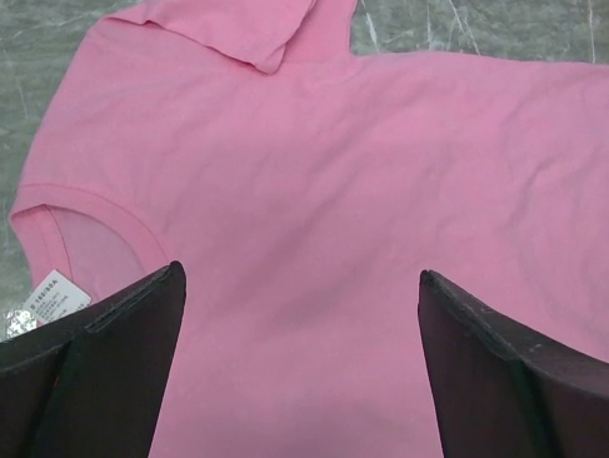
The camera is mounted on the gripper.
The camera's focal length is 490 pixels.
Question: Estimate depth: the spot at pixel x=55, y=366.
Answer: ~0.08 meters

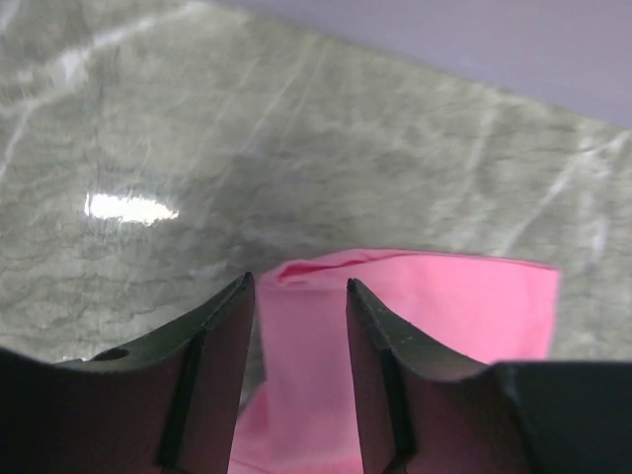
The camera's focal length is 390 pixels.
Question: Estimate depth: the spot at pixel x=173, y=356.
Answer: ~0.07 meters

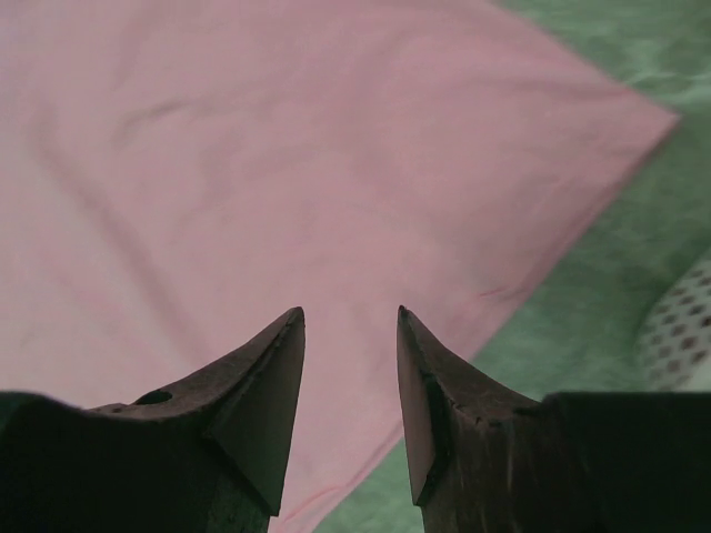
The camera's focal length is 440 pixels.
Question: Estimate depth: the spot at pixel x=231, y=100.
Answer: ~0.23 meters

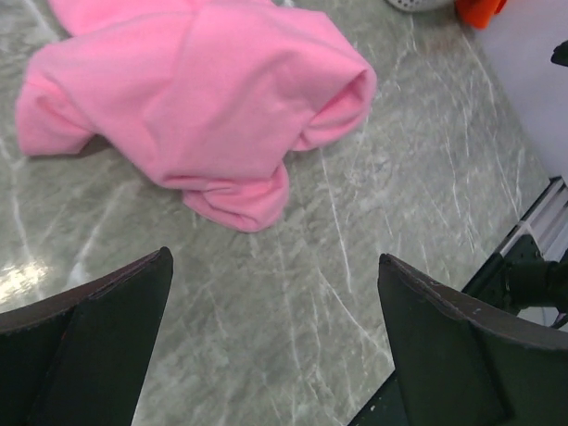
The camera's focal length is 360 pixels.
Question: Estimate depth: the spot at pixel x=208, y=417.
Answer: ~0.30 meters

